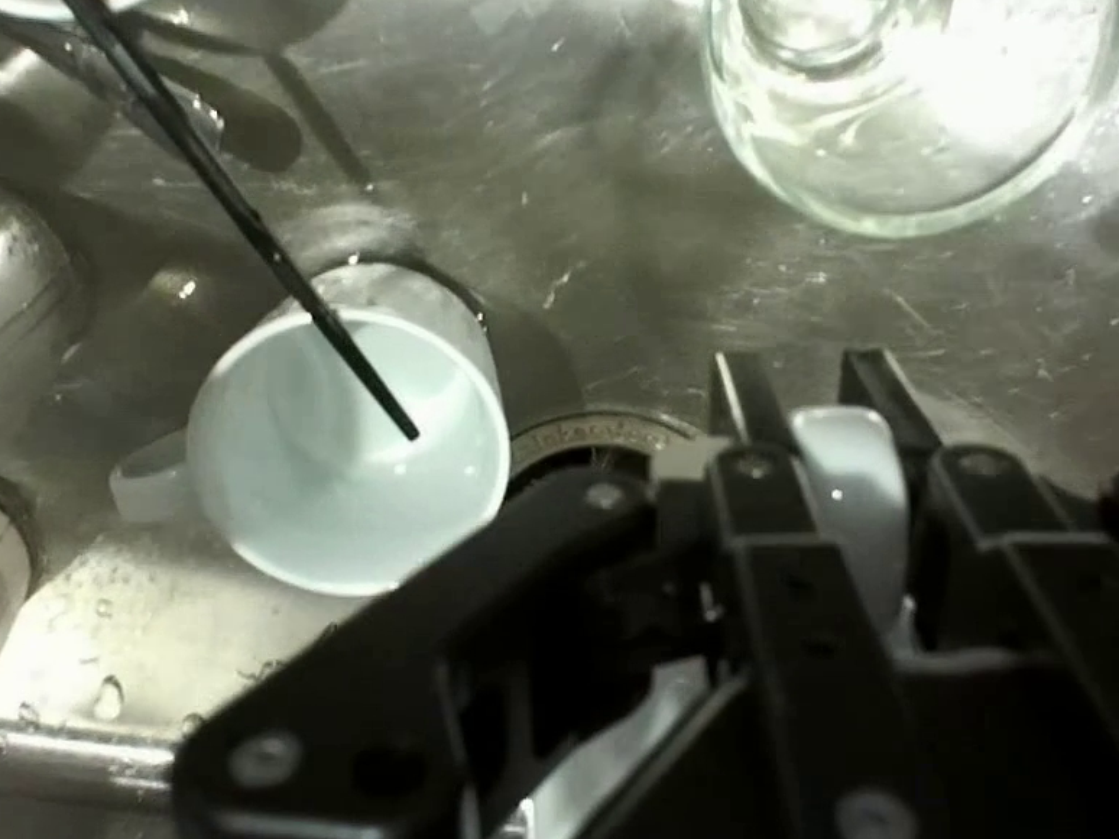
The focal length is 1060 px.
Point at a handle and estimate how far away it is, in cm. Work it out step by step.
Position in the image: (155, 495)
Opposite edges: (110, 486), (188, 473)
Apparent span = √((188 - 110)² + (486 - 473)²) = 79 px
True span ≈ 2.4 cm
Depth = focal length × true span / apparent span = 1060 × 2.4 / 79 = 32.2 cm
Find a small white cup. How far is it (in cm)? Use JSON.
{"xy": [334, 502], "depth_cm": 30.5}
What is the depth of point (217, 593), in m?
0.384
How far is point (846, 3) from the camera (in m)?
0.308
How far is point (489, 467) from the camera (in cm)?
30.1
